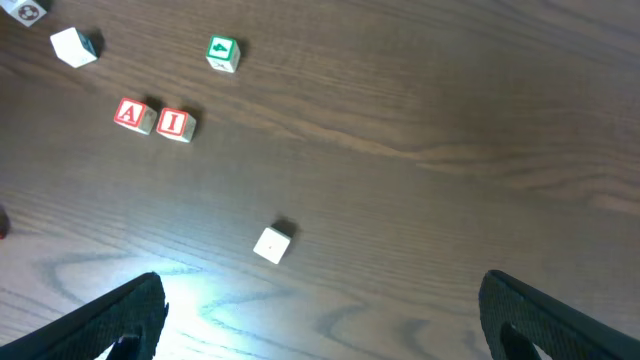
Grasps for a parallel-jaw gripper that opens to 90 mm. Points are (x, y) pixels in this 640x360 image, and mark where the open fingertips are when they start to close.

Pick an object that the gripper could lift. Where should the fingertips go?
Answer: [[255, 232], [293, 254]]

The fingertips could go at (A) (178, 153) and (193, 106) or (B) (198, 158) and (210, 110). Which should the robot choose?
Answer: A

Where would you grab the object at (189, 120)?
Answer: [[170, 157], [197, 101]]

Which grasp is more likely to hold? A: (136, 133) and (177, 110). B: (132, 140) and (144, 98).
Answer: B

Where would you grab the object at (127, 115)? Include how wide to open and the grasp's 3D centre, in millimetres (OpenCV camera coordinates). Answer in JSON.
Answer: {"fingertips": [[119, 129], [162, 110]], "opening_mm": 57, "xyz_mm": [-216, -72, 395]}

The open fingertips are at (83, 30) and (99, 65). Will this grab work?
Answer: Yes

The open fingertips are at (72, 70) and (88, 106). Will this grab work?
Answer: No

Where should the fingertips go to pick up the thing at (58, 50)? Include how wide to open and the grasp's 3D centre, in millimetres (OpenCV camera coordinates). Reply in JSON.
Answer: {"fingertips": [[56, 60], [104, 41]], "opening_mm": 63, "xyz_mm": [-297, -160, 404]}

